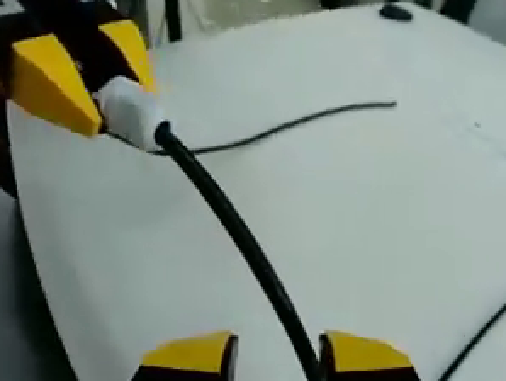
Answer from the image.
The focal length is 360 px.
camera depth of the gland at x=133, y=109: 122 mm
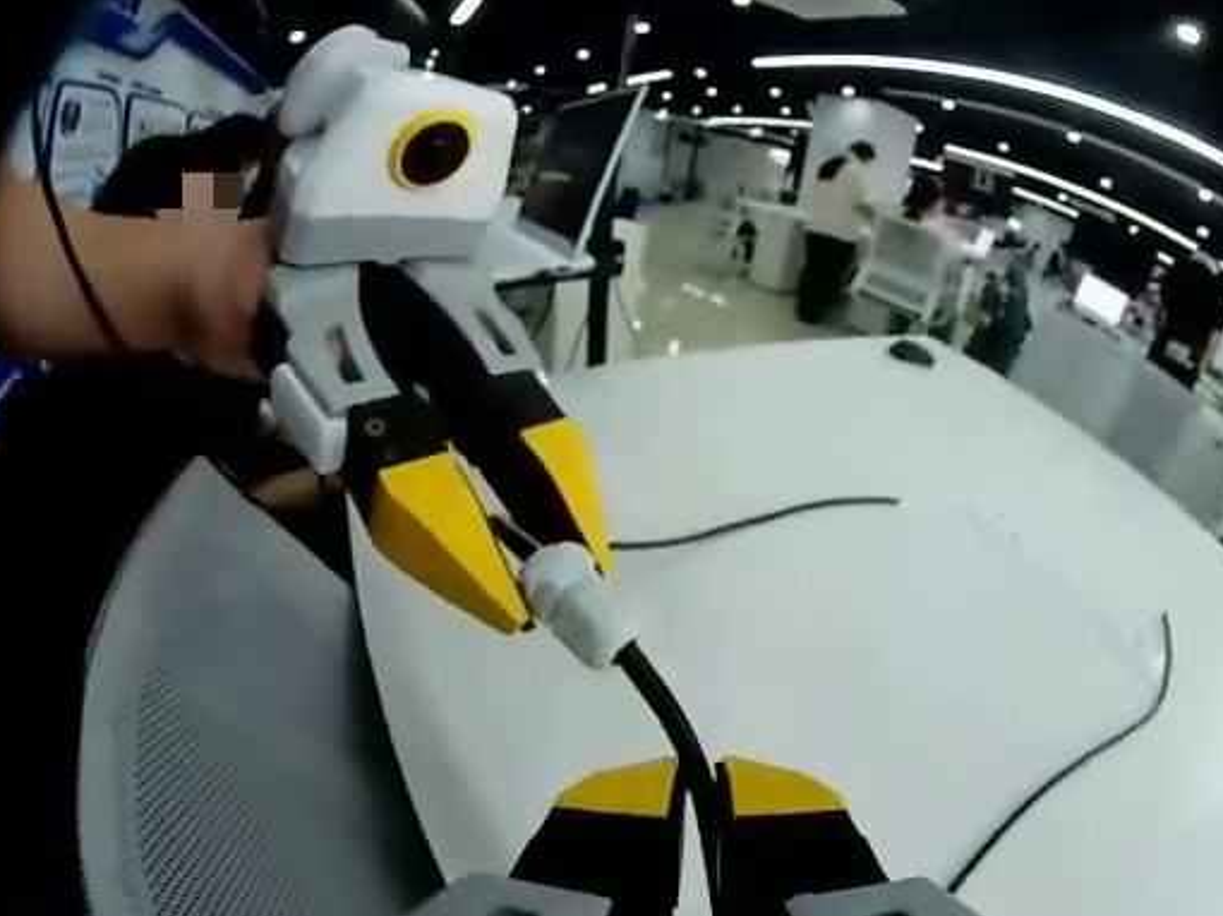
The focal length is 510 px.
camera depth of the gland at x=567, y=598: 116 mm
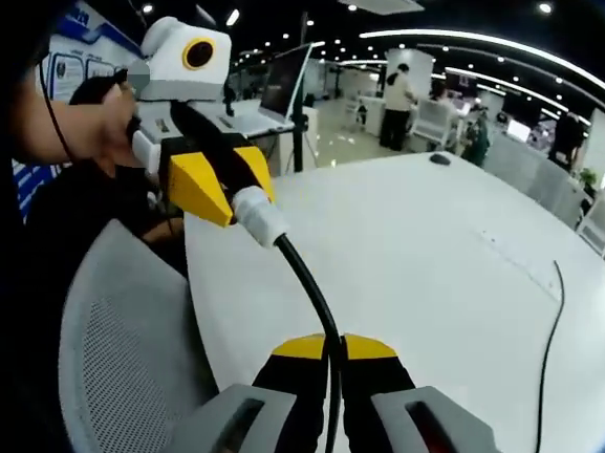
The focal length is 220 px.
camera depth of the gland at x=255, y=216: 103 mm
